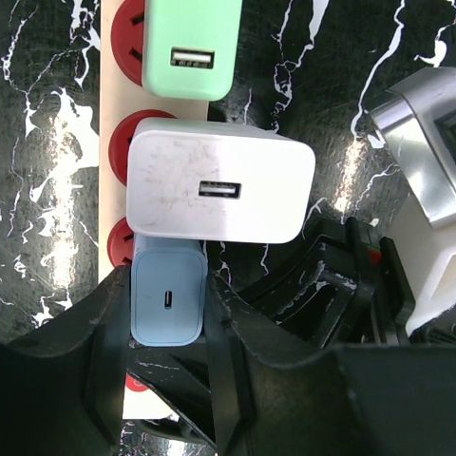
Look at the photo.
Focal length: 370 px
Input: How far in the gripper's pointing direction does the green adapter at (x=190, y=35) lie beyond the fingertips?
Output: approximately 1.1 in
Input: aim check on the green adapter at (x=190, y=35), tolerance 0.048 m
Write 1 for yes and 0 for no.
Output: 0
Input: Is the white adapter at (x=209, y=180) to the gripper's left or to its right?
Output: right
